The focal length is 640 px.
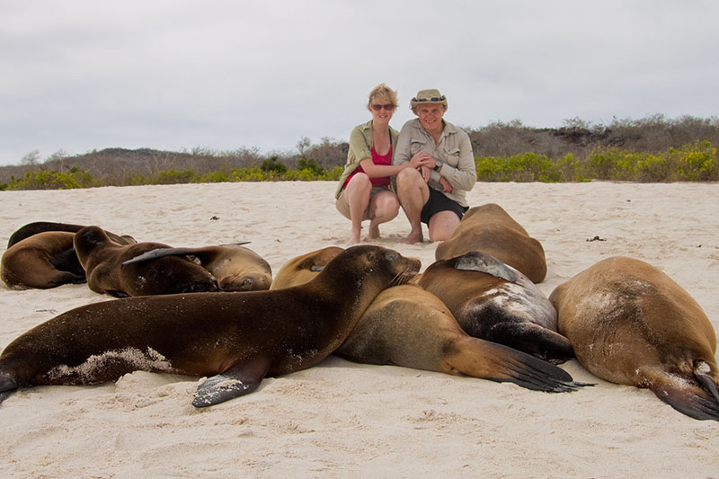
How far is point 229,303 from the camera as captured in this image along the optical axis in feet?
11.6

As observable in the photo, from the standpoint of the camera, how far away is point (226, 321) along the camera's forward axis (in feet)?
11.3

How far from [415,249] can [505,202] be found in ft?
15.7

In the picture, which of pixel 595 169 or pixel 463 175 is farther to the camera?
pixel 595 169

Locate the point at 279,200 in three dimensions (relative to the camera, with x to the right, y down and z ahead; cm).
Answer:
(-159, -77, 1277)

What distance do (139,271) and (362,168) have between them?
394 cm

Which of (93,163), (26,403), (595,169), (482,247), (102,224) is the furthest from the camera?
(93,163)

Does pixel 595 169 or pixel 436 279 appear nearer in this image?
pixel 436 279

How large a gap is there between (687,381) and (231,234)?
7.38 m

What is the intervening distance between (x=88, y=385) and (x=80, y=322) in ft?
1.12

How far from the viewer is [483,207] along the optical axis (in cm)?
647

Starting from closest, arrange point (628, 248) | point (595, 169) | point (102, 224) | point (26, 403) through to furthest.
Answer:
point (26, 403) < point (628, 248) < point (102, 224) < point (595, 169)

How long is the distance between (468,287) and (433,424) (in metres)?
1.63

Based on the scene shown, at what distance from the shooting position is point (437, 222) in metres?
8.09

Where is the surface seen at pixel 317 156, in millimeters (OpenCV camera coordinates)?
(-2220, -4392, 33844)

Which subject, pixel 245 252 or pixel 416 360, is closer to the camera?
pixel 416 360

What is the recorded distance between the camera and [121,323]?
11.1ft

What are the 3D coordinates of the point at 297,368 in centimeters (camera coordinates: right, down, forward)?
(-34, 71, 350)

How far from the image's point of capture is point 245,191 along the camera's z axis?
1390 centimetres

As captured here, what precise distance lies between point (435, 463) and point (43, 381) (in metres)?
2.16

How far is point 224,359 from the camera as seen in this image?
11.1ft

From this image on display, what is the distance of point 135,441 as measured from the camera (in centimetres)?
251

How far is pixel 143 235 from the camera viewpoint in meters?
9.40
